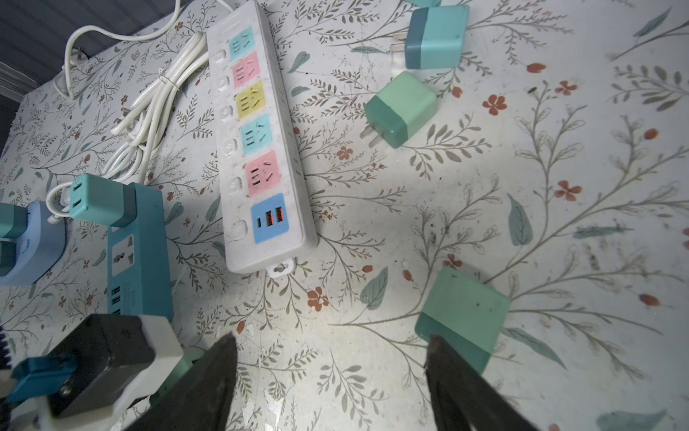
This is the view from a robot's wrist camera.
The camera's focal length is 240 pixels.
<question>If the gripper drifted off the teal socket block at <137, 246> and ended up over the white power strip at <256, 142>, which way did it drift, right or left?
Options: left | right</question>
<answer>right</answer>
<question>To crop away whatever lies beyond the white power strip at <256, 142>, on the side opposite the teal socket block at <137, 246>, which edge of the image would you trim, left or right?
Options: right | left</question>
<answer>right</answer>
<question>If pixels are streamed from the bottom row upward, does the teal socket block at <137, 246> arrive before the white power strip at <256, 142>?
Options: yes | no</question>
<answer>yes</answer>
